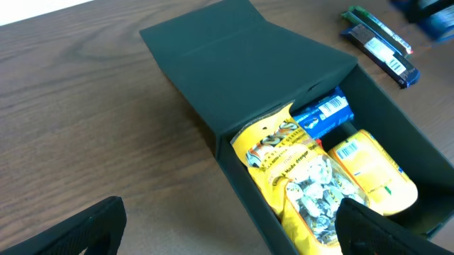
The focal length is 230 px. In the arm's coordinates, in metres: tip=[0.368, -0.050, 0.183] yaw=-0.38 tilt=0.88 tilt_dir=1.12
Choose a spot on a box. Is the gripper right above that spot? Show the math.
Box: at (243, 66)
Where the gripper would land: (213, 223)
Error right in the image ~ 0.031 m
Error up in the image ~ 0.186 m
Image right, in the arm's axes = (cos(yaw), sin(yaw)) = (cos(-0.38), sin(-0.38)) = (0.929, -0.371)
Image up, in the arm's axes = (-sin(yaw), cos(yaw)) = (0.371, 0.929)
Move = error right * image right + error up * image up = 0.031 * (0.929, -0.371) + 0.186 * (0.371, 0.929) = (0.098, 0.161) m
Goal = tip + move = (0.368, -0.050) + (0.098, 0.161) = (0.466, 0.111) m
Length of the move = sqrt(0.098**2 + 0.161**2) = 0.188 m
Lined up (within 0.02 m)? 0.188 >= 0.02, so no
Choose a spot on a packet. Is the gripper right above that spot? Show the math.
Packet: at (295, 173)
Where the gripper would land: (213, 223)
Error right in the image ~ 0.077 m
Error up in the image ~ 0.045 m
Image right, in the arm's axes = (cos(yaw), sin(yaw)) = (cos(-0.38), sin(-0.38)) = (0.929, -0.371)
Image up, in the arm's axes = (-sin(yaw), cos(yaw)) = (0.371, 0.929)
Move = error right * image right + error up * image up = 0.077 * (0.929, -0.371) + 0.045 * (0.371, 0.929) = (0.088, 0.013) m
Goal = tip + move = (0.368, -0.050) + (0.088, 0.013) = (0.456, -0.037) m
Length of the move = sqrt(0.088**2 + 0.013**2) = 0.089 m
Lined up (within 0.02 m)? 0.089 >= 0.02, so no
